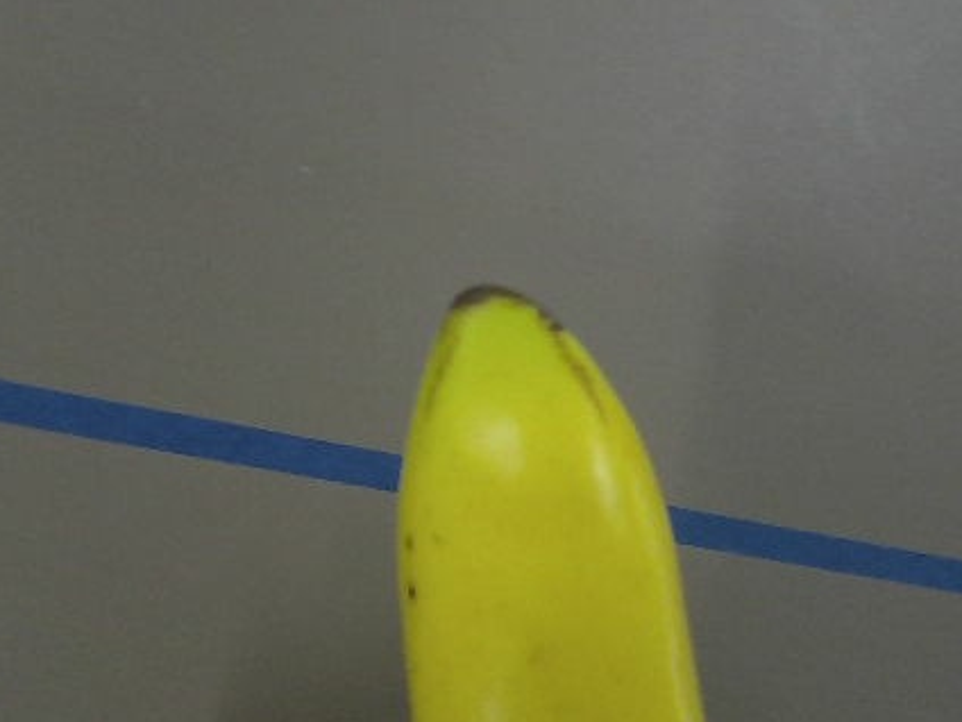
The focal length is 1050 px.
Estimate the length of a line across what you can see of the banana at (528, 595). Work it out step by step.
Physical span: about 3.5 cm
Endpoints: (402, 608), (679, 580)
Span in pixels = sqrt((679 - 402)^2 + (608 - 580)^2) = 278 px
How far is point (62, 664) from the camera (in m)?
0.26
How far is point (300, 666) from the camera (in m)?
0.27
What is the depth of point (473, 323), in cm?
13.9
